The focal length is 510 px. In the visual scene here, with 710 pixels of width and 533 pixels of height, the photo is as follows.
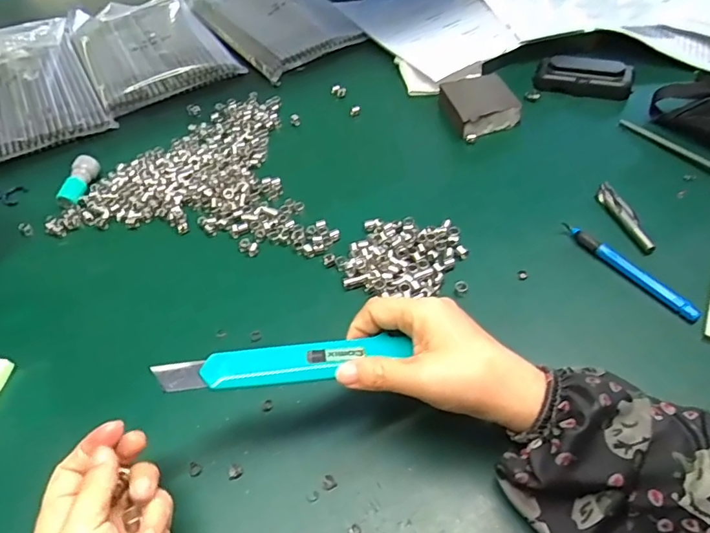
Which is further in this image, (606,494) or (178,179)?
(178,179)

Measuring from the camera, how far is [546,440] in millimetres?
280

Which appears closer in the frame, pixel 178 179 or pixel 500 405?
pixel 500 405

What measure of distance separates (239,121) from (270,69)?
4.57 inches

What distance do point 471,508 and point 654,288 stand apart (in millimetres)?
229

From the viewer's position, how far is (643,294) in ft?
1.365

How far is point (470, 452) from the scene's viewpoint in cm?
34.0

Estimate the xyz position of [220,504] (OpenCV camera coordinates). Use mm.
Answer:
(-87, 154, 332)

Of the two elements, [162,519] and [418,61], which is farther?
[418,61]

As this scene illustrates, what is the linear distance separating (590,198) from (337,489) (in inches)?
14.19

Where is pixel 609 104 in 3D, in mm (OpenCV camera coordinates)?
(296, -189, 596)

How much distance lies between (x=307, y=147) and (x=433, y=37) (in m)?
0.243

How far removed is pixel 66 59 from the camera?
0.730 m

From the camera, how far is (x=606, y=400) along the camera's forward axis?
0.272 metres

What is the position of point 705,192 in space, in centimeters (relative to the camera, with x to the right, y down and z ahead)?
(34.1, -7.2, 49.9)

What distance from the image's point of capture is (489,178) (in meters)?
0.541

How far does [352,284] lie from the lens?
0.438 metres

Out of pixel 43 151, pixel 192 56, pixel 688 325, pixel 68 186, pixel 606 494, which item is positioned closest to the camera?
pixel 606 494

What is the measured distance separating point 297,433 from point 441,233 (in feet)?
0.713

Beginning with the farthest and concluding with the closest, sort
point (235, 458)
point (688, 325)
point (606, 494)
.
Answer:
point (688, 325) → point (235, 458) → point (606, 494)

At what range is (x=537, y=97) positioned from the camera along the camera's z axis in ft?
1.984

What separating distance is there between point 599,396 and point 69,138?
0.634m

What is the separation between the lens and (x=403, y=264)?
44.5cm
